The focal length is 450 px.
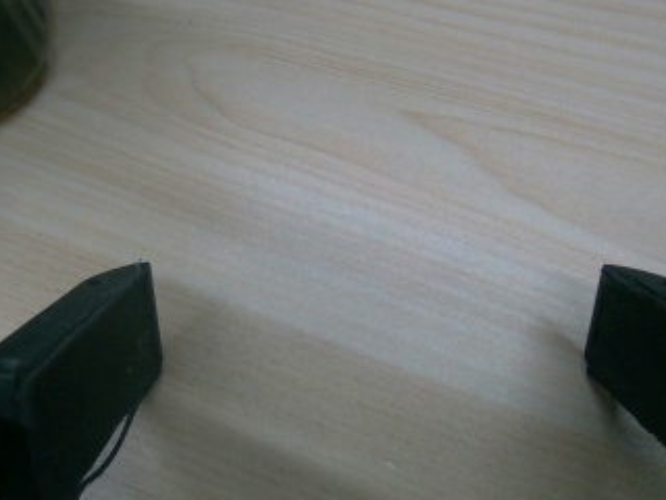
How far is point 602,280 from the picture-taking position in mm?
81

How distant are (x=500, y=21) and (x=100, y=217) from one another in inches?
5.41

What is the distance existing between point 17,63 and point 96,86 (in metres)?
0.022

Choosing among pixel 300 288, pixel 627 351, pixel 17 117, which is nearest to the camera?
pixel 627 351

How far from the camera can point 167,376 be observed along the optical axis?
0.316ft

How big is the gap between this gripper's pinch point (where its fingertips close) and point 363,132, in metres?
0.042

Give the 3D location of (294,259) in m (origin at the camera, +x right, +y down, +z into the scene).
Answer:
(-0.009, 0.002, 0.109)

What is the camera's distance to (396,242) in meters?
0.111

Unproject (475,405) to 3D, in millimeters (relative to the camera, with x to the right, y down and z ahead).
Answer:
(30, 32, 94)

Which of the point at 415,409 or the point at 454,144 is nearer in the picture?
the point at 415,409

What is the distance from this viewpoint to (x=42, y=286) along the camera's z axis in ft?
0.347

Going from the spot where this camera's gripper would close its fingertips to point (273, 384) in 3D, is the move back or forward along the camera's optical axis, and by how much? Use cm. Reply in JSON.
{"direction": "back", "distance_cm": 1.7}

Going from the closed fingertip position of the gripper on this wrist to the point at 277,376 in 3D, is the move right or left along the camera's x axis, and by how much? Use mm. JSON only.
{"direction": "left", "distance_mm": 20}

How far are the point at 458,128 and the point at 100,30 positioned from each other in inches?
4.70

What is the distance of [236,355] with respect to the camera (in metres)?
0.098

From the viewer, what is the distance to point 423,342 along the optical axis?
0.328 ft

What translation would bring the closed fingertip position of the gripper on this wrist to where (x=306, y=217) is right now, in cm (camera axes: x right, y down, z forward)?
(-1.5, -1.5, 0.2)

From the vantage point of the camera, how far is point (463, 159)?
123mm

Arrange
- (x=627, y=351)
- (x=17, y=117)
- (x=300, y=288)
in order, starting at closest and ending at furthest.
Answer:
1. (x=627, y=351)
2. (x=300, y=288)
3. (x=17, y=117)

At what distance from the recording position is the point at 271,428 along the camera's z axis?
9.2 centimetres

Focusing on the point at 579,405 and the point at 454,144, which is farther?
the point at 454,144

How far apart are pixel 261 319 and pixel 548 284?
0.221 ft

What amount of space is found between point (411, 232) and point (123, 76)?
100 mm

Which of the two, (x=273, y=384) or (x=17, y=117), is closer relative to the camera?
(x=273, y=384)

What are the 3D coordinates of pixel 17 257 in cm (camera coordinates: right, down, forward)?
(-7.7, 0.2, 10.9)

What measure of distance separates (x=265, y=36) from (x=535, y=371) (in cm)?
12.5

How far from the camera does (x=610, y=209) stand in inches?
4.56
